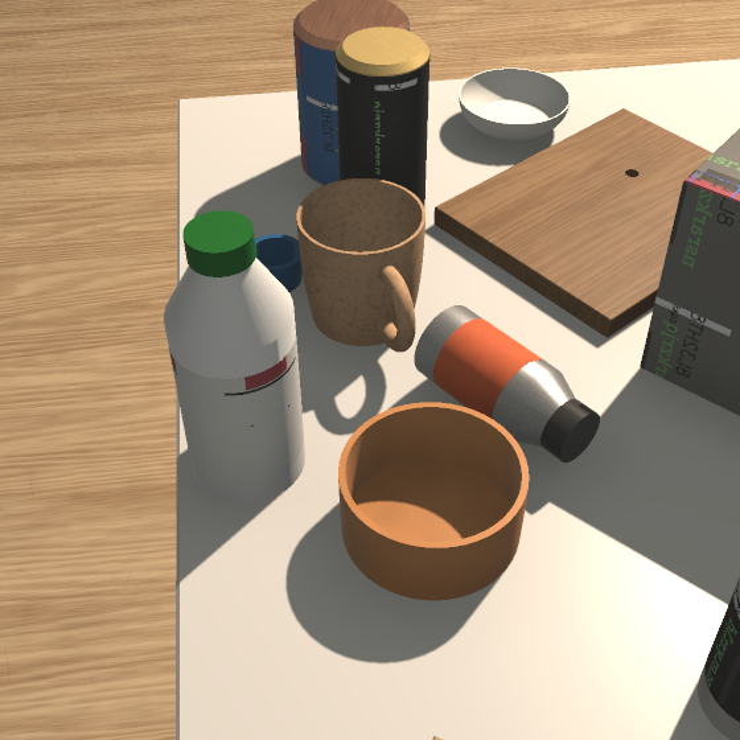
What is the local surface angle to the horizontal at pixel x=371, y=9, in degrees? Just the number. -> 0
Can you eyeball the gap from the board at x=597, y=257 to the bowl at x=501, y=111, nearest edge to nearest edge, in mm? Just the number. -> 13
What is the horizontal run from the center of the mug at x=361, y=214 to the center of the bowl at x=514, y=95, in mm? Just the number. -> 237
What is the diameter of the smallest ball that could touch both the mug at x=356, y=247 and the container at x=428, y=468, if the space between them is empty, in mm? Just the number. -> 51
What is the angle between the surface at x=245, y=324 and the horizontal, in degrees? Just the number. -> 61
